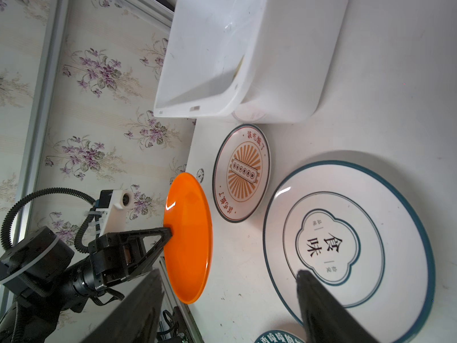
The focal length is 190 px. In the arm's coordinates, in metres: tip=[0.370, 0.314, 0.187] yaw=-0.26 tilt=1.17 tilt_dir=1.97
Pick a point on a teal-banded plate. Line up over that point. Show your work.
Teal-banded plate: at (344, 227)
Going straight down, the gripper lands at: (370, 261)
Error right in the image ~ -0.018 m
Error up in the image ~ 0.032 m
Image right, in the arm's axes = (cos(yaw), sin(yaw)) = (cos(-0.26), sin(-0.26)) = (0.966, -0.257)
Image up, in the arm's axes = (-sin(yaw), cos(yaw)) = (0.257, 0.966)
Move = error right * image right + error up * image up = -0.018 * (0.966, -0.257) + 0.032 * (0.257, 0.966) = (-0.009, 0.036) m
New position = tip + move = (0.370, 0.314) + (-0.009, 0.036) = (0.361, 0.350) m
Distance to move = sqrt((-0.009)**2 + 0.036**2) = 0.037 m
Lined up to begin with (within 0.02 m)? 0.037 >= 0.02, so no
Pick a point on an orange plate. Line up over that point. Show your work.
Orange plate: at (188, 249)
Going straight down, the gripper lands at: (370, 261)
Error right in the image ~ -0.178 m
Error up in the image ~ 0.011 m
Image right, in the arm's axes = (cos(yaw), sin(yaw)) = (cos(-0.26), sin(-0.26)) = (0.966, -0.257)
Image up, in the arm's axes = (-sin(yaw), cos(yaw)) = (0.257, 0.966)
Move = error right * image right + error up * image up = -0.178 * (0.966, -0.257) + 0.011 * (0.257, 0.966) = (-0.169, 0.056) m
New position = tip + move = (0.370, 0.314) + (-0.169, 0.056) = (0.201, 0.370) m
Distance to move = sqrt((-0.169)**2 + 0.056**2) = 0.178 m
Lined up to begin with (within 0.02 m)? 0.178 >= 0.02, so no
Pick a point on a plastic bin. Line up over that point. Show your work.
Plastic bin: at (249, 56)
Going straight down, the gripper lands at: (370, 261)
Error right in the image ~ -0.003 m
Error up in the image ~ 0.161 m
Image right, in the arm's axes = (cos(yaw), sin(yaw)) = (cos(-0.26), sin(-0.26)) = (0.966, -0.257)
Image up, in the arm's axes = (-sin(yaw), cos(yaw)) = (0.257, 0.966)
Move = error right * image right + error up * image up = -0.003 * (0.966, -0.257) + 0.161 * (0.257, 0.966) = (0.038, 0.156) m
New position = tip + move = (0.370, 0.314) + (0.038, 0.156) = (0.408, 0.470) m
Distance to move = sqrt(0.038**2 + 0.156**2) = 0.161 m
Lined up to begin with (within 0.02 m)? 0.161 >= 0.02, so no
